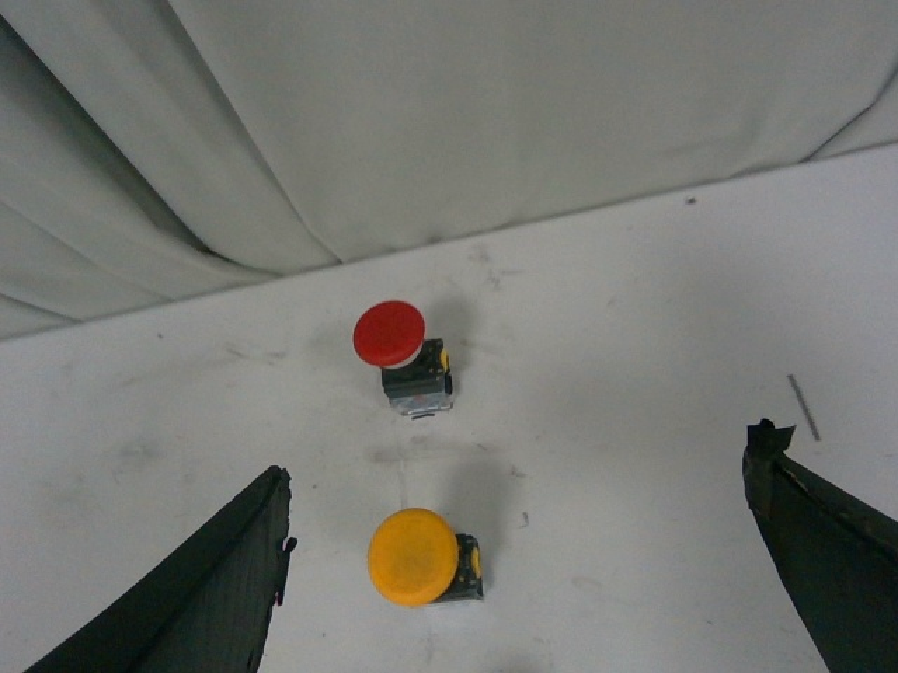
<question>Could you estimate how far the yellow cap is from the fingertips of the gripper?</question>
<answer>Close to 5.7 inches.</answer>
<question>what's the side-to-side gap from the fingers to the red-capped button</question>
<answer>1.6 inches to the left.</answer>
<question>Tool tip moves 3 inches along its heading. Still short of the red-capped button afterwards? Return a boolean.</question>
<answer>true</answer>
